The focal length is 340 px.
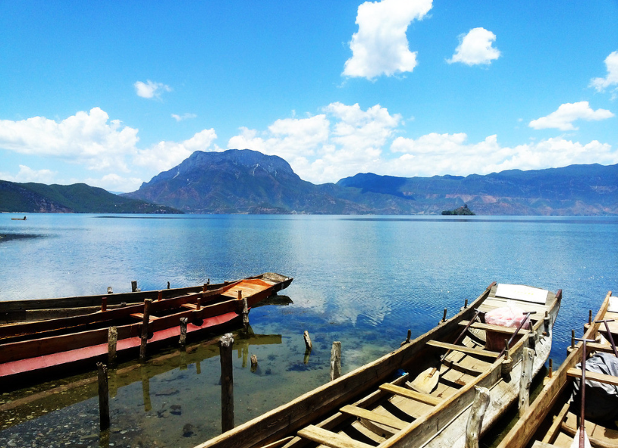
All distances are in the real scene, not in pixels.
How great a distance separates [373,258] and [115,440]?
4413 centimetres

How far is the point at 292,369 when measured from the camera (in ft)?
49.6

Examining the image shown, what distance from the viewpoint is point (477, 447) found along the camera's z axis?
764 centimetres

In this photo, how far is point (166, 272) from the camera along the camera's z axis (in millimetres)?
37312

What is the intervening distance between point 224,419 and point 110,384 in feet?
22.0

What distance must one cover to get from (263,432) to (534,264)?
4900cm

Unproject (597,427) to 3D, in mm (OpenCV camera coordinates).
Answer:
(7483, 5283, 8727)

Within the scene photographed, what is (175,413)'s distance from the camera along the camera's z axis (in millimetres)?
11352

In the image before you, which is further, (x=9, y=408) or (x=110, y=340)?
(x=110, y=340)

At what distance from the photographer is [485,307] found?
17.1 metres

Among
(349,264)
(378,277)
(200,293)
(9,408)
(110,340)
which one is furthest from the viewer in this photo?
(349,264)

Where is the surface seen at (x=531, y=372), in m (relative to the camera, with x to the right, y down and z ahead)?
(7.63, 5.09, 11.53)

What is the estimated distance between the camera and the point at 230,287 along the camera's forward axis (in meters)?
23.3

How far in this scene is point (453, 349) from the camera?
473 inches

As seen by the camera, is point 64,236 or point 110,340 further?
point 64,236

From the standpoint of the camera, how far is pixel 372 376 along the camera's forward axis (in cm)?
968

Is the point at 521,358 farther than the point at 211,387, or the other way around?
the point at 211,387

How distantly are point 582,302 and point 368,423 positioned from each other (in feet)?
88.9

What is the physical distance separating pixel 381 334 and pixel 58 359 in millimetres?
15517

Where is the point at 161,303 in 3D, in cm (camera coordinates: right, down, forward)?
(-795, 431, 1822)

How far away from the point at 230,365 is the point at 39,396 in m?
8.02

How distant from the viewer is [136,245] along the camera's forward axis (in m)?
64.0

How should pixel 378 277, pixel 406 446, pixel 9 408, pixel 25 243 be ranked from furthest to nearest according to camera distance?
pixel 25 243 → pixel 378 277 → pixel 9 408 → pixel 406 446
